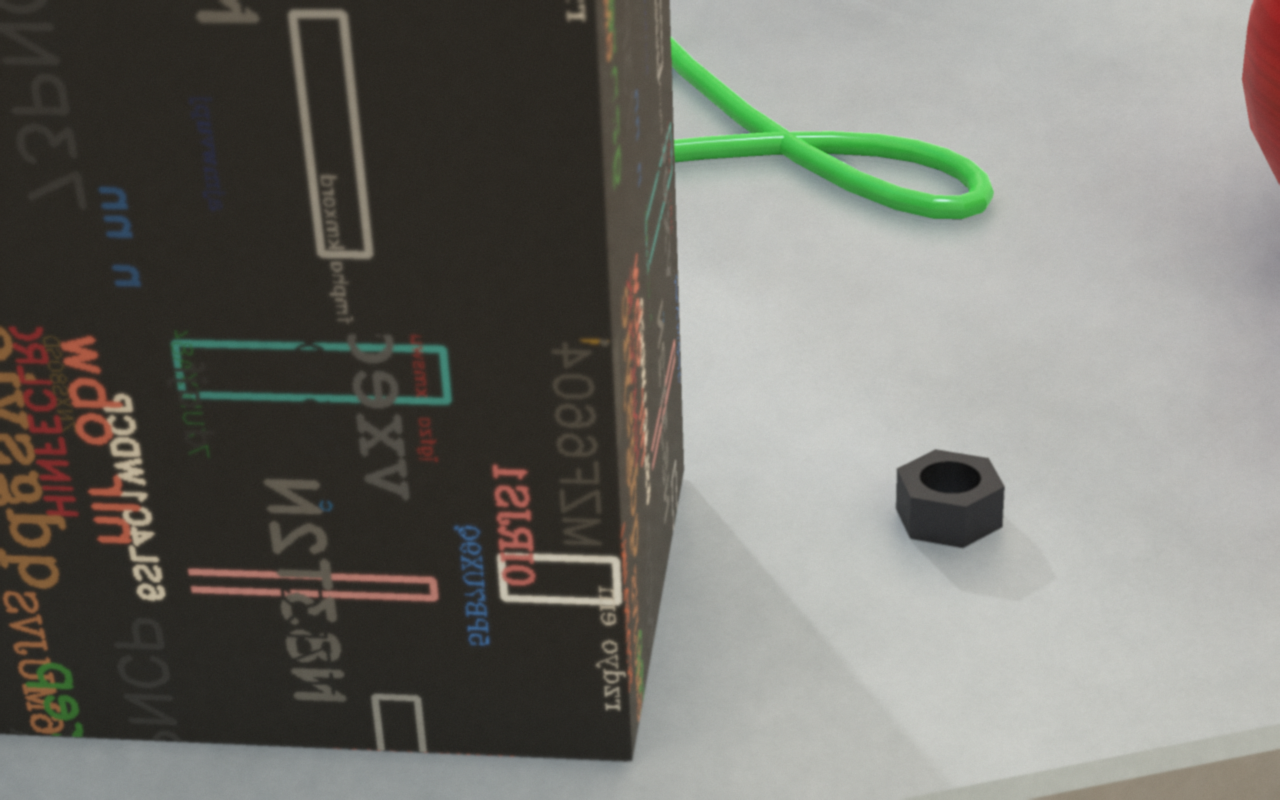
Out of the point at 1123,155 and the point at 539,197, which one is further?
the point at 1123,155

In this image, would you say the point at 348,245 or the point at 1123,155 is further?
the point at 1123,155

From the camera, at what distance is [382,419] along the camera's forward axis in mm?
236

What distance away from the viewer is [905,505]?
11.59 inches

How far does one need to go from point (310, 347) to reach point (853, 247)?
0.516 ft

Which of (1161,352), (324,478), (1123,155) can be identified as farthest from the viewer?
(1123,155)

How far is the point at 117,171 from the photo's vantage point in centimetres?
22.4

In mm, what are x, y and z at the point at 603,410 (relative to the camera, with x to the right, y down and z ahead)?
(-4, 1, 232)

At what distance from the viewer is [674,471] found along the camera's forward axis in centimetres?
29.6

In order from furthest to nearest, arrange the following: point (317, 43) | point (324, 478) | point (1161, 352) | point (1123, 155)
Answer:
point (1123, 155)
point (1161, 352)
point (324, 478)
point (317, 43)

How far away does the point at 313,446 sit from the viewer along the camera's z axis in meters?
0.238

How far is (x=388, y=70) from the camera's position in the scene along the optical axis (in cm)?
21.5

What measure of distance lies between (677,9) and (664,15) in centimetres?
20.8

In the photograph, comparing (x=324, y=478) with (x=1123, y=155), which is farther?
(x=1123, y=155)

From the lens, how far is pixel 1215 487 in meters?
0.303

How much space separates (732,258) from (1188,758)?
0.140 metres

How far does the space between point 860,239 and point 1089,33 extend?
0.108 metres

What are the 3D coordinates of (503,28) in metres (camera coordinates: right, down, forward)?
(-0.013, -0.036, 0.212)

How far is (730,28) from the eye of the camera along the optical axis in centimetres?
46.3

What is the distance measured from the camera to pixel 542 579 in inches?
9.60

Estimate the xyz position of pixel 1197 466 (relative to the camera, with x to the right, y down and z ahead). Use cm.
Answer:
(7.8, 0.9, 30.8)
